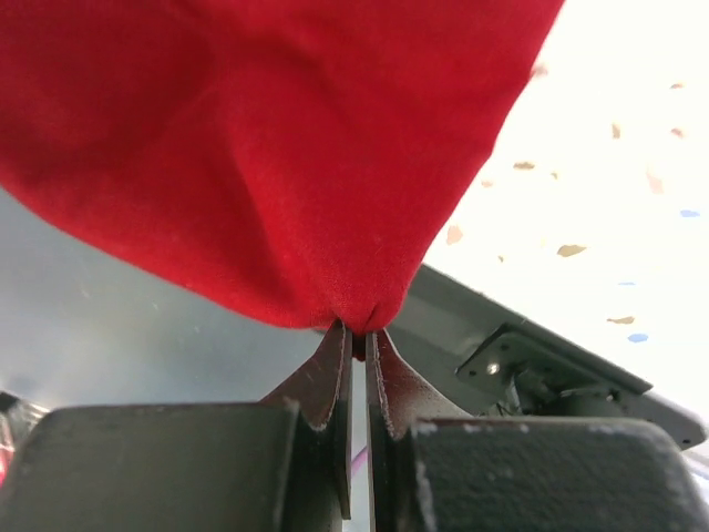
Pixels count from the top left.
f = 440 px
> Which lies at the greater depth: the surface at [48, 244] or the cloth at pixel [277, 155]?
The surface at [48, 244].
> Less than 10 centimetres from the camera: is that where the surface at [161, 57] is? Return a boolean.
False
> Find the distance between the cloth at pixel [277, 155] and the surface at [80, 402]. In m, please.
Approximately 0.539 metres.
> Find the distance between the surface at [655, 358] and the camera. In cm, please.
Approximately 32.4 centimetres.
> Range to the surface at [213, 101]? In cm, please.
Approximately 20.3 centimetres.
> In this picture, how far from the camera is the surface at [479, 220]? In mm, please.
Approximately 279 millimetres.
